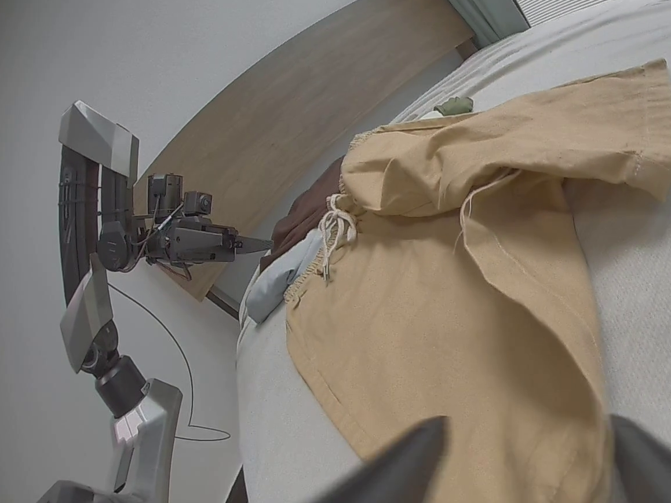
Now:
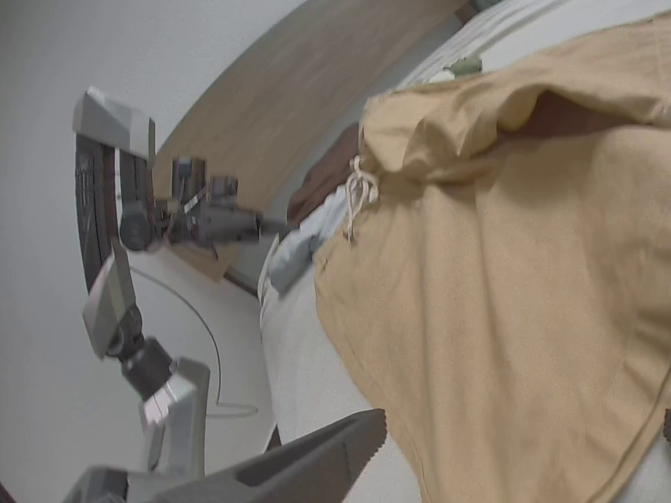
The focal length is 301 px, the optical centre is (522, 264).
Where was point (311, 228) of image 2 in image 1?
[291, 261]
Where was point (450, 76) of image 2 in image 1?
[439, 115]
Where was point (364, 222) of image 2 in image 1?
[341, 260]
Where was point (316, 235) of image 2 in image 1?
[294, 270]
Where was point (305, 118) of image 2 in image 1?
[299, 144]
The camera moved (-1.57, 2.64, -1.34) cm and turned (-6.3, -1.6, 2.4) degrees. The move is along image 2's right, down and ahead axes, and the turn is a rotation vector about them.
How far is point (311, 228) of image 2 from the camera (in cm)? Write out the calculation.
Same point in image 1: (291, 261)
Lens distortion: too large to triangulate
Depth ~ 43.4 cm
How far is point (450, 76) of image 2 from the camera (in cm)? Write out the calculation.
Same point in image 1: (439, 115)
Lens distortion: too large to triangulate
Depth ~ 45.7 cm
